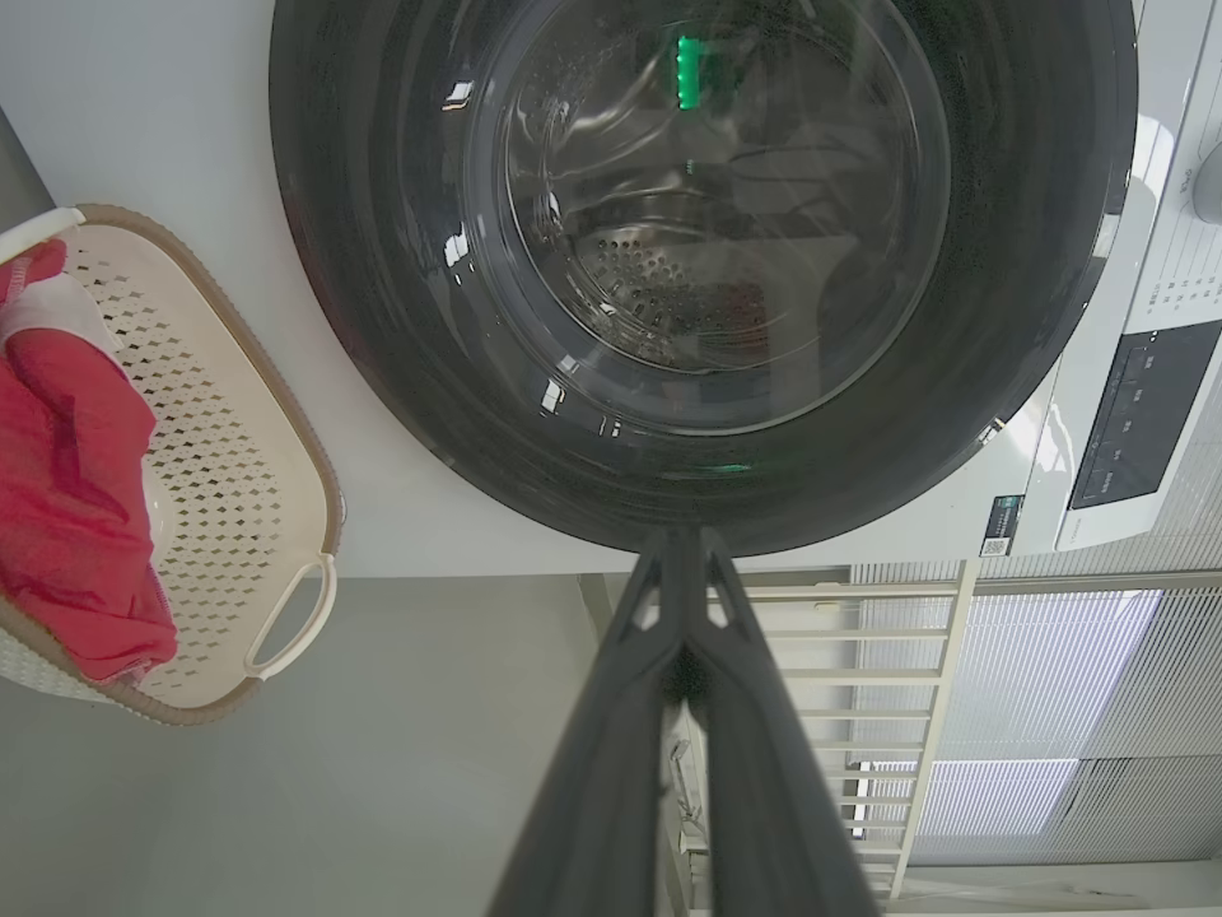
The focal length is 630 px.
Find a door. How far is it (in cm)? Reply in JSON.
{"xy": [377, 320], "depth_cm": 40.7}
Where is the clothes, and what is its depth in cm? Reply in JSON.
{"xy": [9, 473], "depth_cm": 33.1}
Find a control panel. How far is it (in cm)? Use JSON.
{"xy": [1133, 413], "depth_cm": 43.2}
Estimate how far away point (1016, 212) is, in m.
0.351
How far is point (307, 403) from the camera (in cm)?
48.6
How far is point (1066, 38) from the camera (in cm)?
30.4
